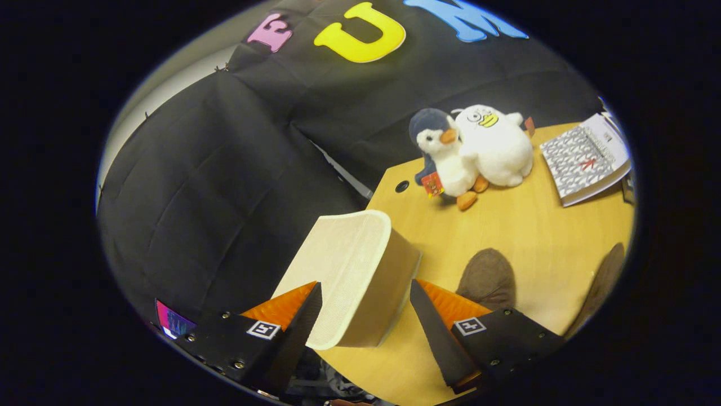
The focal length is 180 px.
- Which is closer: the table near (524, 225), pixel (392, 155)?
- The table near (524, 225) sits closer.
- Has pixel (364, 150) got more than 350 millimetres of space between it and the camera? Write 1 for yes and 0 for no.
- 1
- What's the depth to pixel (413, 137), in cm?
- I'd say 31.9 centimetres.
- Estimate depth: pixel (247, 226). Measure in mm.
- 732 millimetres from the camera.
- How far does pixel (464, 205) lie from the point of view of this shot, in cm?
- Close to 35.6 centimetres.
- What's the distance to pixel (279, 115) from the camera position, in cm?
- About 80.1 centimetres.
